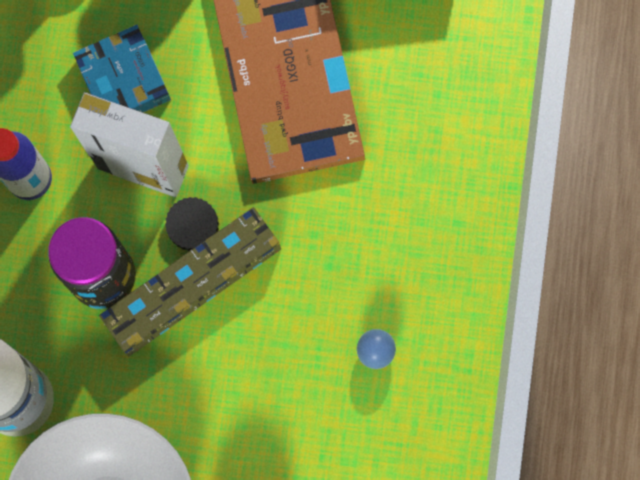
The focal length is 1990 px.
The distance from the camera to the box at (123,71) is 2.07 m.
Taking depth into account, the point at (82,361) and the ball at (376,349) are 0.30 m apart.
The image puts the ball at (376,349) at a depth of 1.98 m.
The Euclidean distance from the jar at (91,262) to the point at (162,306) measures 0.12 m.
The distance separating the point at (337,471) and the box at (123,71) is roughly 0.47 m.
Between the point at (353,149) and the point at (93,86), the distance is 0.28 m.
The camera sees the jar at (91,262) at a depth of 1.92 m.
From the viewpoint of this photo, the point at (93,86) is 2.07 m away.
